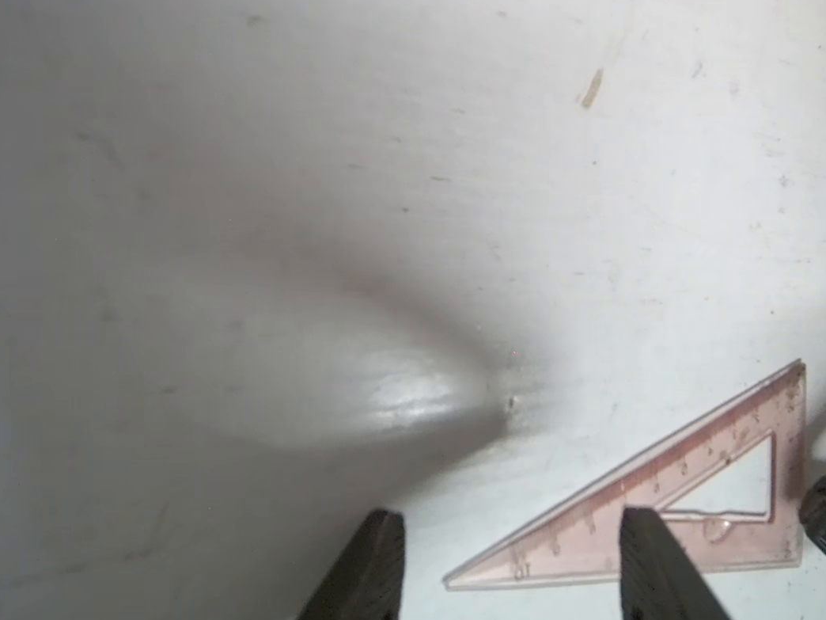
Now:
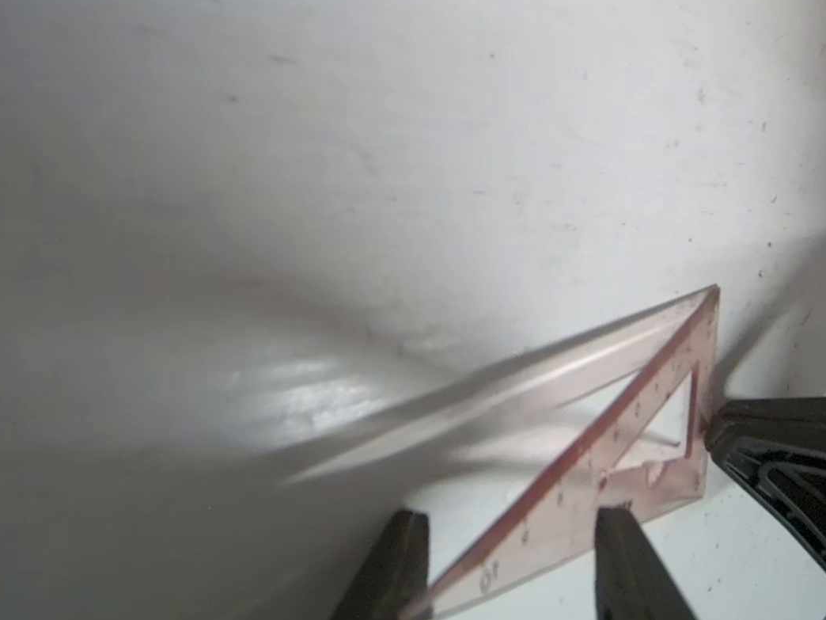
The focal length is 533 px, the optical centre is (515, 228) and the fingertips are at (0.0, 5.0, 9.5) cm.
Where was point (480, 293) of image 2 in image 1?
[578, 357]
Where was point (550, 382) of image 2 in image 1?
[633, 436]
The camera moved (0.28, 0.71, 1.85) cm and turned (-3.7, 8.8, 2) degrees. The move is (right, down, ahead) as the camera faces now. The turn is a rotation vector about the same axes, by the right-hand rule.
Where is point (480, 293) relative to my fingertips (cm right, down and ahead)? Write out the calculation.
Same point in image 1: (578, 357)
Lens distortion: small, but non-square pixels can throw off triangulation
Depth ~ 9.6 cm
Right of the camera = (x - centre x) * depth / focal length = (480 - 515) * 9.6 / 533 = -0.6 cm
Down from the camera = (y - centre y) * depth / focal length = (293 - 228) * 9.6 / 533 = 1.2 cm
From the fingertips = (right, down, depth) - fingertips = (-0.6, 1.2, 9.6) - (0.0, 5.0, 9.5) = (-0.6, -3.8, 0.1) cm
Between the fingers? no
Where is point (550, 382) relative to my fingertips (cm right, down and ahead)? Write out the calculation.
Same point in image 1: (633, 436)
Lens distortion: small, but non-square pixels can throw off triangulation
Depth ~ 11.5 cm
Right of the camera ~ 0.8 cm
Down from the camera ~ 3.1 cm
From the fingertips = (right, down, depth) - fingertips = (0.8, 3.1, 11.5) - (0.0, 5.0, 9.5) = (0.8, -1.9, 2.0) cm
Between the fingers? no
